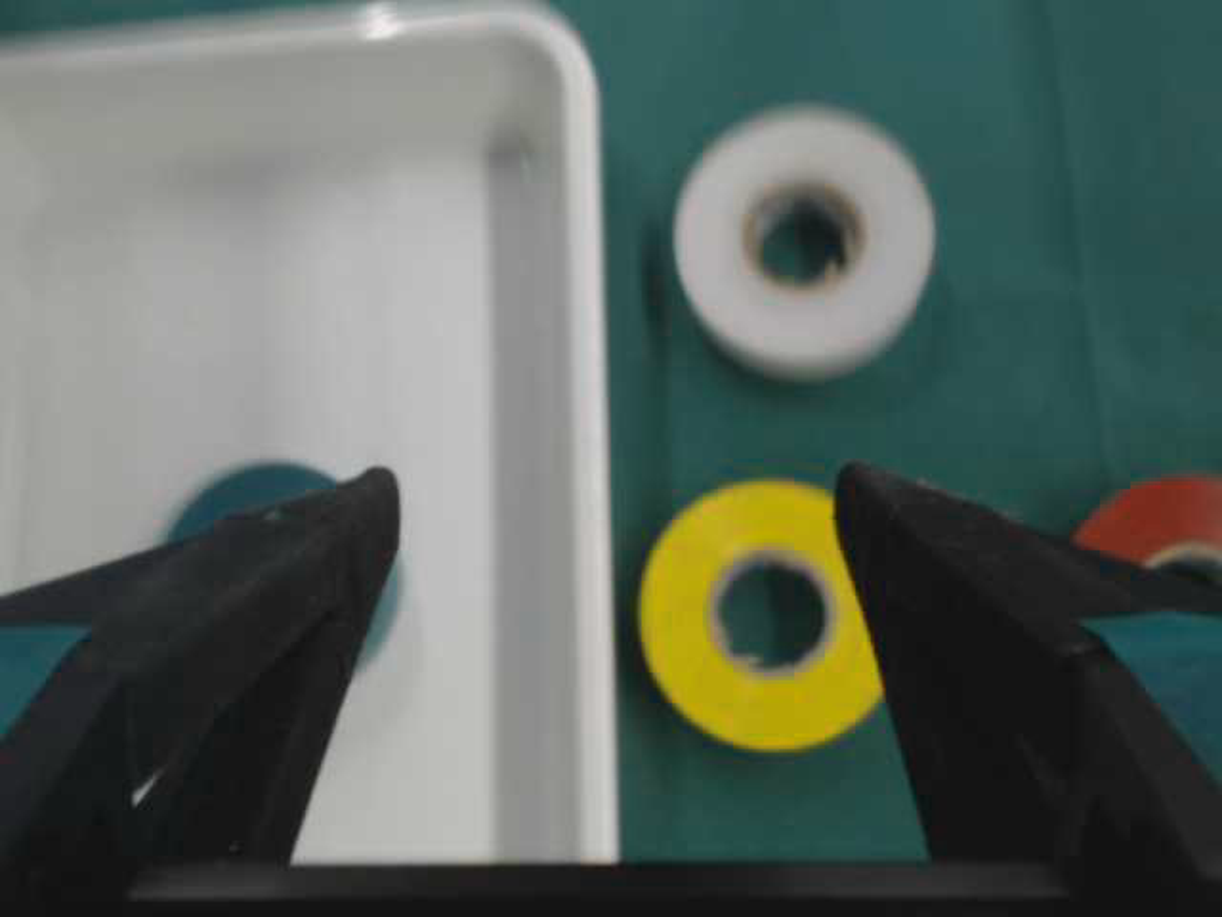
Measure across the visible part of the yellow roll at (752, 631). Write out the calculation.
Real size ≈ 7.6 cm
Opposite edges: (714, 491), (785, 749)
Size in the image = √((785 - 714)² + (749 - 491)²) = 268 px
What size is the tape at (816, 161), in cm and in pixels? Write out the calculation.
Real size ≈ 8.1 cm
Opposite edges: (710, 334), (897, 148)
Size in the image = √((897 - 710)² + (334 - 148)²) = 264 px
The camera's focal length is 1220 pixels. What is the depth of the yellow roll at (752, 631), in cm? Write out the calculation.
Distance from the camera = focal length · real size / size in the image = 1220 · 7.6 / 268 = 34.6 cm
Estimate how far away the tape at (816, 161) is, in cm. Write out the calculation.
Distance from the camera = focal length · real size / size in the image = 1220 · 8.1 / 264 = 37.4 cm
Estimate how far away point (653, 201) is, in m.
0.40
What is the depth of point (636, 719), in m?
0.36
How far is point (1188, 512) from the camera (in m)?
0.34
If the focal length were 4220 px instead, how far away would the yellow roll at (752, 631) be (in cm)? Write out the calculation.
Distance from the camera = focal length · real size / size in the image = 4220 · 7.6 / 268 = 119.7 cm
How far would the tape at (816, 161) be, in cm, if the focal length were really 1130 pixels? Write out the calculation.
Distance from the camera = focal length · real size / size in the image = 1130 · 8.1 / 264 = 34.7 cm
